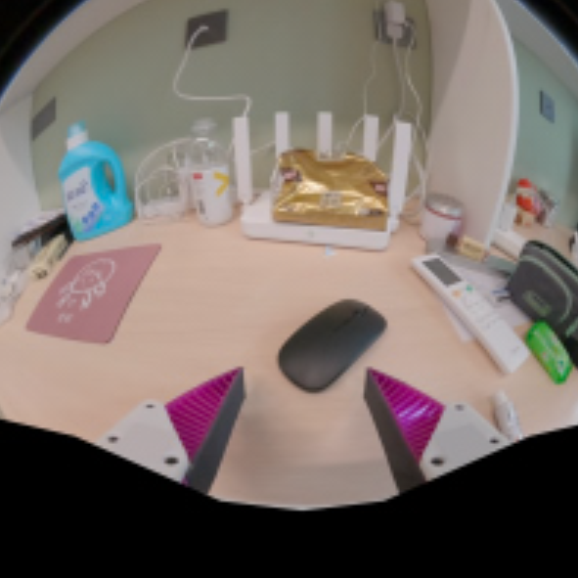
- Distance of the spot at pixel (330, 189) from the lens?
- 12.6 inches.
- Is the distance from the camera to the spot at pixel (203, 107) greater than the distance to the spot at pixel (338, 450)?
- Yes.
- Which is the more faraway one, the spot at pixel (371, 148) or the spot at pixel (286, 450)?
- The spot at pixel (371, 148).
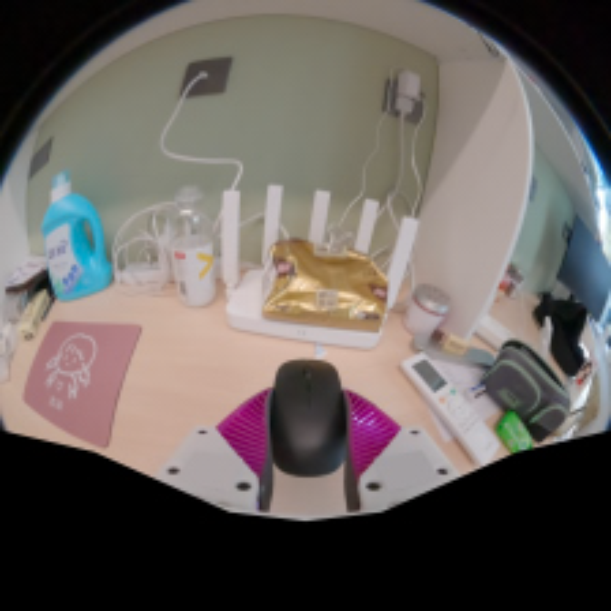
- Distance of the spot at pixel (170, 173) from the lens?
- 13.4 inches.
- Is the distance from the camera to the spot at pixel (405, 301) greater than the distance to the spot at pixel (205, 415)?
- Yes.
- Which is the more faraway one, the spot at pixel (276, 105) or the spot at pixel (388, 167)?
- The spot at pixel (388, 167).
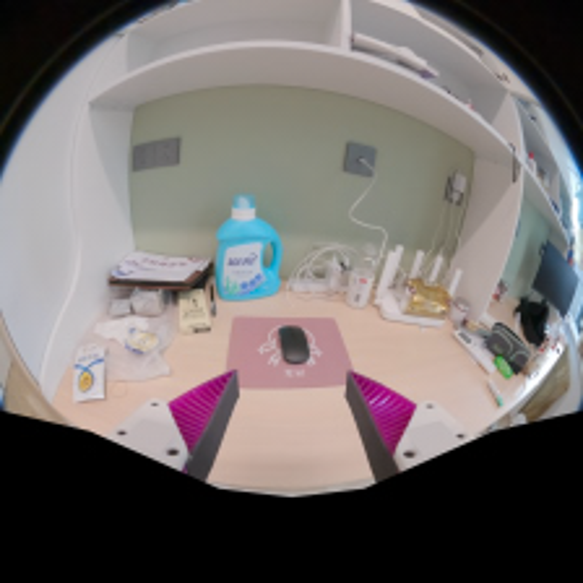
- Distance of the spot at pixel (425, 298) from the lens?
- 22.4 inches.
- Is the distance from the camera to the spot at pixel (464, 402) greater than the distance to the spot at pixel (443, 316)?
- No.
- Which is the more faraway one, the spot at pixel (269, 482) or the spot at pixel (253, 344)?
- The spot at pixel (253, 344).
